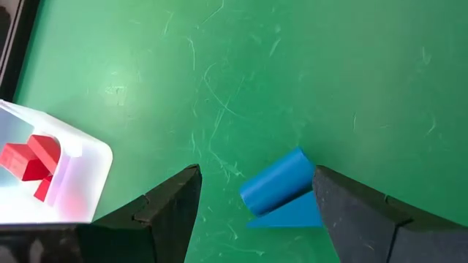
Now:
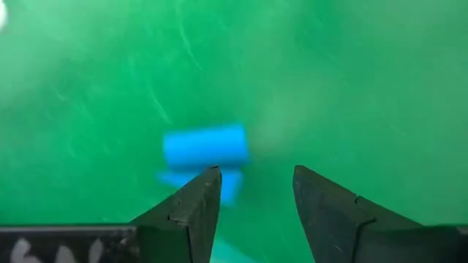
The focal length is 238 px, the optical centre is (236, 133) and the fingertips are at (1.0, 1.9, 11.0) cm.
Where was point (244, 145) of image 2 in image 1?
[309, 165]
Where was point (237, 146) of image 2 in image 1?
[303, 169]
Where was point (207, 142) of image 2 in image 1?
[277, 177]
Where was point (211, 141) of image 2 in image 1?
[281, 175]
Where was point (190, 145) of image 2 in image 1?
[264, 186]
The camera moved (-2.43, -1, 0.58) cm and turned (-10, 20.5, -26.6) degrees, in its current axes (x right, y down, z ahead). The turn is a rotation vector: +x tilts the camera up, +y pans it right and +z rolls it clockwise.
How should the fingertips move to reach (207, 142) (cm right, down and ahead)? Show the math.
Match in image 1: (277, 177)
Lens distortion: small
With the camera's turn undone = (277, 177) rotated by (10, -20.5, 26.6) degrees = (179, 130)
Parallax in x = 179 − 207 = -28 px
Pixels from centre = 179 − 236 = -57 px
Depth = (focal length × move right − pixels from centre × move ahead) / parallax = (238 × (-2.43) − (-57) × 0.58) / (-28) = (-578.34 − (-33.06)) / (-28) = -545.28 / (-28) = 19.5 cm
Right of the camera = (x − centre x) × depth / focal length = (207 − 236) × 19.5 / 238 = -2.4 cm
Down from the camera = (y − centre y) × depth / focal length = (142 − 133) × 19.5 / 238 = 0.7 cm
Offset = (right, down, depth) − fingertips = (-2.4, 0.7, 19.5) − (1.0, 1.9, 11.0) = (-3.4, -1.2, 8.5) cm
If I closed now, would that point be between the fingertips? no
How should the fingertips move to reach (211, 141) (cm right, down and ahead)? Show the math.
Match in image 1: (281, 175)
Lens distortion: small
With the camera's turn undone = (281, 175) rotated by (10, -20.5, 26.6) degrees = (184, 130)
Parallax in x = 184 − 211 = -27 px
Pixels from centre = 184 − 236 = -52 px
Depth = (focal length × move right − pixels from centre × move ahead) / parallax = (238 × (-2.43) − (-52) × 0.58) / (-27) = (-578.34 − (-30.16)) / (-27) = -548.18 / (-27) = 20.3 cm
Right of the camera = (x − centre x) × depth / focal length = (211 − 236) × 20.3 / 238 = -2.1 cm
Down from the camera = (y − centre y) × depth / focal length = (141 − 133) × 20.3 / 238 = 0.7 cm
Offset = (right, down, depth) − fingertips = (-2.1, 0.7, 20.3) − (1.0, 1.9, 11.0) = (-3.1, -1.2, 9.3) cm
If I closed now, would that point be between the fingertips? no
